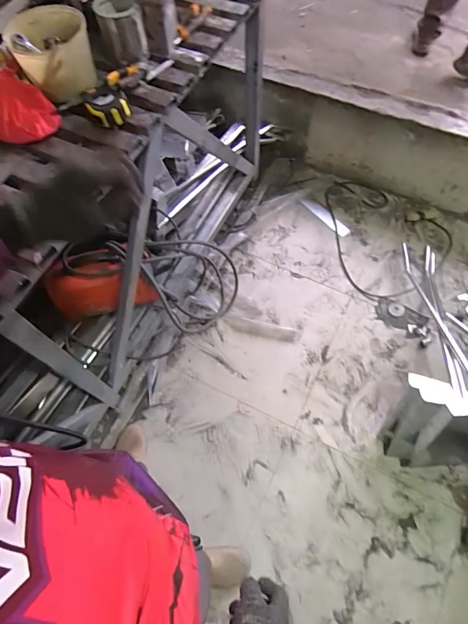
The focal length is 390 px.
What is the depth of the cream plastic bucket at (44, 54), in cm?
84.2
